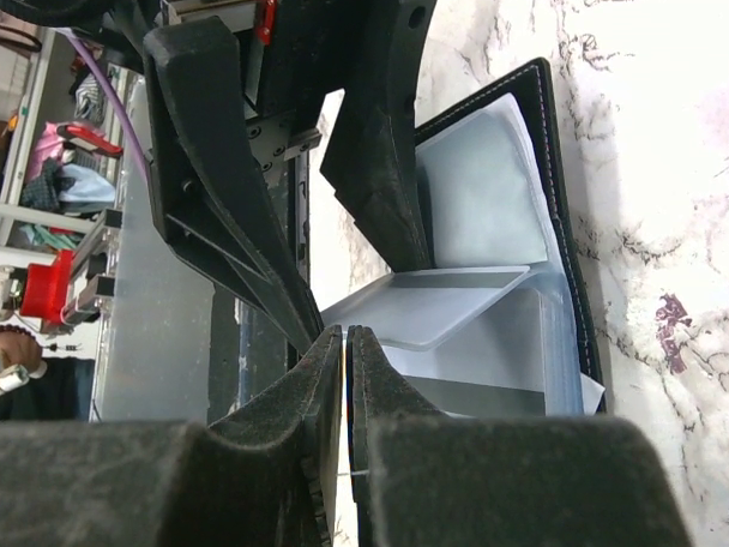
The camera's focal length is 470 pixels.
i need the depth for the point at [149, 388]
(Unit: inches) Around 21.3 in.
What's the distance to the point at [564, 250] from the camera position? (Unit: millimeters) Somewhere near 166 mm.
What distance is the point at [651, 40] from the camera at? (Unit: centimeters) Looks like 17.2 cm.
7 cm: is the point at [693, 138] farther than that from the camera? yes
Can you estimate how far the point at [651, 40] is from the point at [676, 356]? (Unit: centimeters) Just about 11.5 cm.
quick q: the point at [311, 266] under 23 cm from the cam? no
